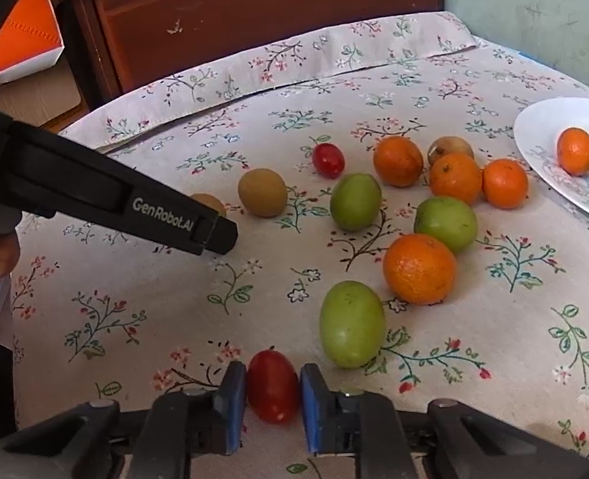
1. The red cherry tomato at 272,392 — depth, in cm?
The red cherry tomato at 272,392 sits about 13.1 centimeters away.
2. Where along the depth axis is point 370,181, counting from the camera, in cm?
Depth: 23.3 centimeters.
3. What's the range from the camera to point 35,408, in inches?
That's 6.8 inches.
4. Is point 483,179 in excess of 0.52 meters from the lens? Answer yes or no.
no
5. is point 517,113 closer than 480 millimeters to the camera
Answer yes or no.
yes
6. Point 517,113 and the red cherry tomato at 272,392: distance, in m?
About 0.341 meters, straight-line.
